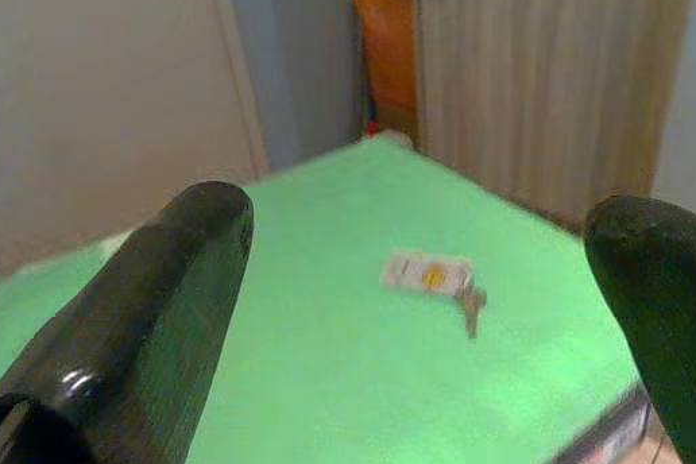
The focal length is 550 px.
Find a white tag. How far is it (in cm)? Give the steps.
Position in the image: (422, 273)
Edge pixels: (385, 267), (472, 279)
Size in pixels = sqrt((472 - 385)**2 + (279 - 267)**2) = 88 px
True size ~ 8.2 cm
Depth = focal length * true size / size in pixels = 550 * 8.2 / 88 = 51.2 cm
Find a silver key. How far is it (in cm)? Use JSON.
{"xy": [470, 300], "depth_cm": 47.4}
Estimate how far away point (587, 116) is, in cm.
92.5
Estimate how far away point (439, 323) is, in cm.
45.5
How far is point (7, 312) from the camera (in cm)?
52.9
